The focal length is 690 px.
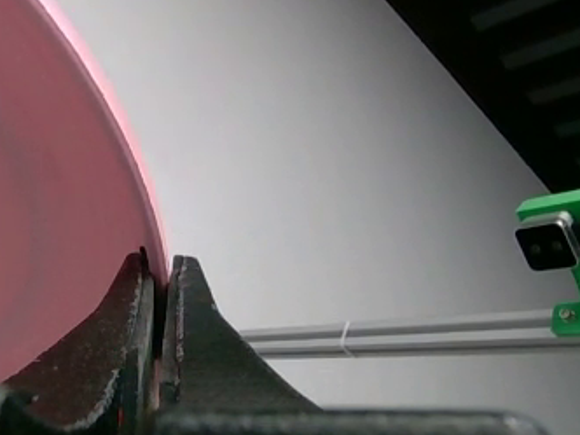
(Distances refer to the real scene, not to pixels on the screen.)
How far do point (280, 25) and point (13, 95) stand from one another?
53.85 inches

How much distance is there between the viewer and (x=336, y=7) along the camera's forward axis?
1.62 metres

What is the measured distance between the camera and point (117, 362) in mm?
86

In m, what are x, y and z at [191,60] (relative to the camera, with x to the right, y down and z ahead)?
(-0.182, -0.290, 1.239)

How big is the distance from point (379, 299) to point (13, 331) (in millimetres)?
1375

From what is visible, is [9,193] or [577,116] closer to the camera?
[9,193]

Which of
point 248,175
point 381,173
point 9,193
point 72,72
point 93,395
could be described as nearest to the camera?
point 93,395

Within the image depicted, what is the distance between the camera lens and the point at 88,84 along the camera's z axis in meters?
0.12

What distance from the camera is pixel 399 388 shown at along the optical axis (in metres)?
1.53

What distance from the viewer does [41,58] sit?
0.13 metres

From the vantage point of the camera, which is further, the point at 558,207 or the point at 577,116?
the point at 577,116

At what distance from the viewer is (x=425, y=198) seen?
68.49 inches

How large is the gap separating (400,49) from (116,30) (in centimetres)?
90.1

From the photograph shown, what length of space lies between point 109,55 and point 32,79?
1.02 metres

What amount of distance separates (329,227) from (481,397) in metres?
0.66

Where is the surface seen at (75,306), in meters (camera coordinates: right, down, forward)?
(-0.053, 0.022, 0.164)

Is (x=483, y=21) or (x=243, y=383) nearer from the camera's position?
(x=243, y=383)

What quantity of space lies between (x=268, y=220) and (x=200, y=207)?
168 mm

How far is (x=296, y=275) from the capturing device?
133.7cm

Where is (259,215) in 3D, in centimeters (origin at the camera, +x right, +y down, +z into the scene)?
(-6.0, -0.4, 129.9)

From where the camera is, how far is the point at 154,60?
1.17 m

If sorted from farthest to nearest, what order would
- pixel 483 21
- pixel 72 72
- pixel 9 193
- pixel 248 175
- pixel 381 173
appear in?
pixel 483 21
pixel 381 173
pixel 248 175
pixel 9 193
pixel 72 72

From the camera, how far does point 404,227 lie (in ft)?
5.40
